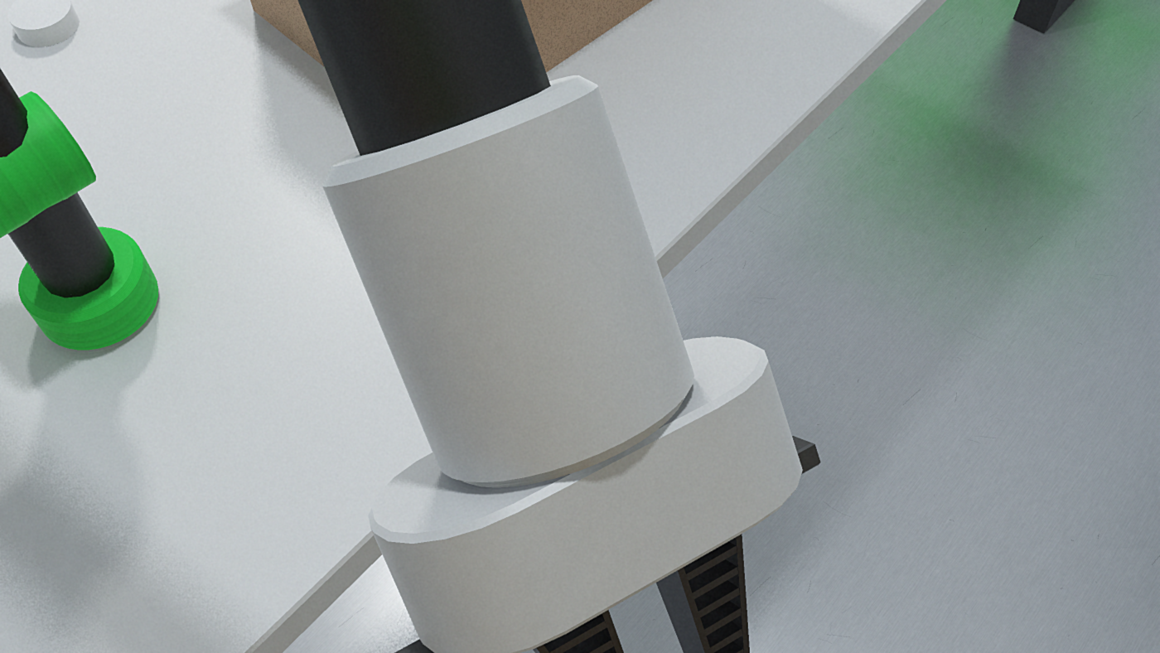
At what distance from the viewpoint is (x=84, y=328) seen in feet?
2.02

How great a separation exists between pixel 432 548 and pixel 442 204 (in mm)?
66

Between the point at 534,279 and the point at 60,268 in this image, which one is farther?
the point at 60,268

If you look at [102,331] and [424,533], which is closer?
[424,533]

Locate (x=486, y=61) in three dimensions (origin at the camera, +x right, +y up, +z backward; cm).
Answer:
(-1.7, 4.8, -20.1)

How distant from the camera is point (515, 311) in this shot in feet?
0.66

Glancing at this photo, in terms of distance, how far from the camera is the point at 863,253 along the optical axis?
1.75 m

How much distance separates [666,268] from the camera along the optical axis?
0.69m

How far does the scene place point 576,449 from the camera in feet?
0.69

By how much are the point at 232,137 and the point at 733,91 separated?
1.108ft

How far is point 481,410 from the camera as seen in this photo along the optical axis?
0.21 meters

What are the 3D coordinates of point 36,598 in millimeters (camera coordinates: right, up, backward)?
(-272, -136, -551)

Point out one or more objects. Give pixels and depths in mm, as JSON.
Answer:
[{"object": "cap", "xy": [43, 21], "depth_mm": 776}]

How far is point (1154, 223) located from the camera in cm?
178.1

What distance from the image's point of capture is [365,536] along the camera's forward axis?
56.8 centimetres

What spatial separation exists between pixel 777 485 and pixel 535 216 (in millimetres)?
81

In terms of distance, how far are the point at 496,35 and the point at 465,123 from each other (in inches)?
0.72

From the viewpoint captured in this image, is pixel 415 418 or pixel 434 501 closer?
pixel 434 501
